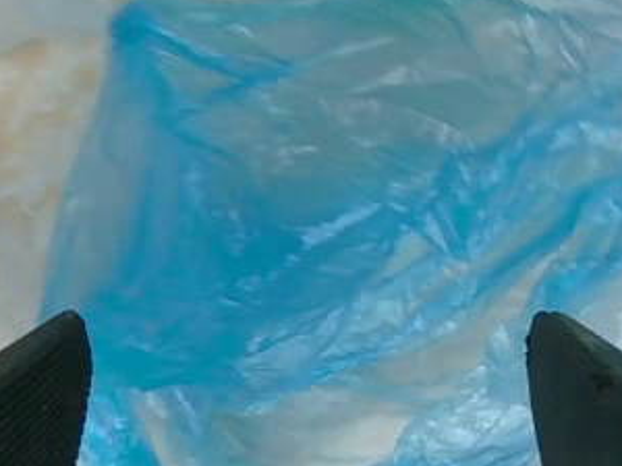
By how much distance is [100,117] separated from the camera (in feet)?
1.06

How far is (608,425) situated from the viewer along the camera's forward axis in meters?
0.11

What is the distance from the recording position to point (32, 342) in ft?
0.43

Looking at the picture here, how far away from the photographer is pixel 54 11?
29.6 cm

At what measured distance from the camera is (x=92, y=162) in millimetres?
344

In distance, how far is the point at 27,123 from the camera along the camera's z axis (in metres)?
0.35

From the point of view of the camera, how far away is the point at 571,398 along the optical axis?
12.6 cm

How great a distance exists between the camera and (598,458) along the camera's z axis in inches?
4.49

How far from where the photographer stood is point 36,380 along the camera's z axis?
0.12m
